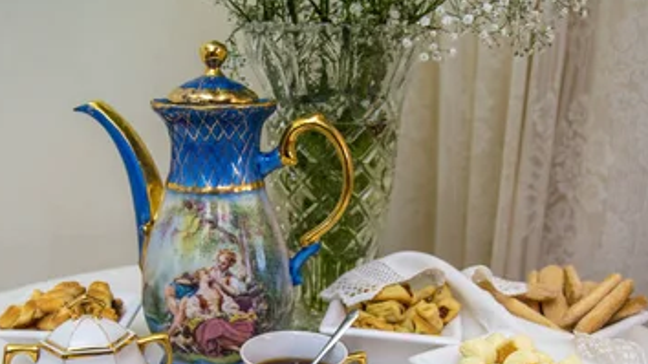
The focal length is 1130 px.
Between the glass vase at pixel (357, 112) and the blue and gold porcelain teapot at pixel (215, 218), the distance is 6.7 in.
The camera sees the blue and gold porcelain teapot at a depth of 32.8 in.
The surface at (215, 189) is at a depth of 32.8 in.
The straight-line distance between the surface at (215, 189) and the surface at (579, 209) is 22.3 in.
Seen from the camera, the glass vase lies at a depth of 36.3 in.
